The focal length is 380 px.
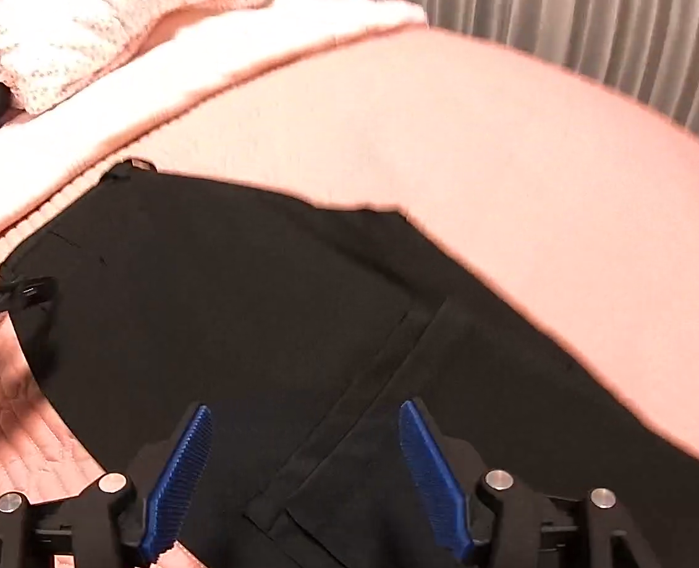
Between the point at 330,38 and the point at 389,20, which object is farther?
the point at 389,20

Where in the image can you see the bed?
[521,151]

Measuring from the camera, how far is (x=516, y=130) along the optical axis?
0.51 metres

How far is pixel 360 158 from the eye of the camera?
0.41 meters

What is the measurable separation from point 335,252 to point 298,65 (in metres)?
0.51

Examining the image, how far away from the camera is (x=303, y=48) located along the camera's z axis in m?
0.68

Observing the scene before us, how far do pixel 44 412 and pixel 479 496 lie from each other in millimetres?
246

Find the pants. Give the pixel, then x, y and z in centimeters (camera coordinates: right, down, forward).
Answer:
(275,337), at (-4.8, 3.5, 24.5)

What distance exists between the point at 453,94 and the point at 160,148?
0.47m

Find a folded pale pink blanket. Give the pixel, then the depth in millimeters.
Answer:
(158,84), 478 millimeters

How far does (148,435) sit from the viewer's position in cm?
17.8

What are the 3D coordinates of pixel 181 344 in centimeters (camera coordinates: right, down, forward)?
(-10.7, 3.8, 22.5)

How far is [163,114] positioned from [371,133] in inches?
11.08

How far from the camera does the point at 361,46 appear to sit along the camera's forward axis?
0.76m

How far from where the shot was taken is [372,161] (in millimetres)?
408

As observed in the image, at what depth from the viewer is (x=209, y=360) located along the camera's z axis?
22.2cm

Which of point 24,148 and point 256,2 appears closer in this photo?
point 24,148

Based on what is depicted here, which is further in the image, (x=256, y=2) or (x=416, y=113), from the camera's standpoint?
(x=256, y=2)

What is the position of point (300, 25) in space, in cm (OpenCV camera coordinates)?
(-9.5, -61.6, 74.8)

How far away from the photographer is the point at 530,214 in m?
0.37
